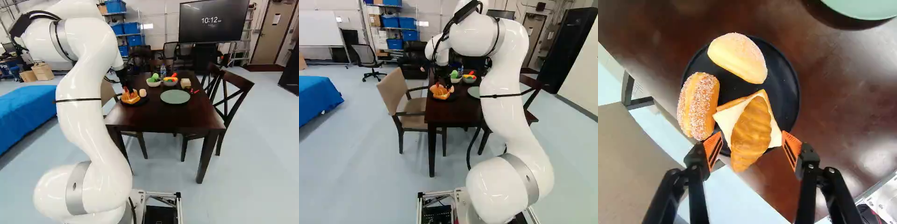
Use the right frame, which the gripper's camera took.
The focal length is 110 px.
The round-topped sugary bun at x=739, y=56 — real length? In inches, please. ~3.9 inches
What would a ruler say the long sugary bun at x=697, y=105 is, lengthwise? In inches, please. ~4.9 inches
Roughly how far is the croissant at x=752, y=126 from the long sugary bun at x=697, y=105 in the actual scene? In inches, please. ~4.2 inches
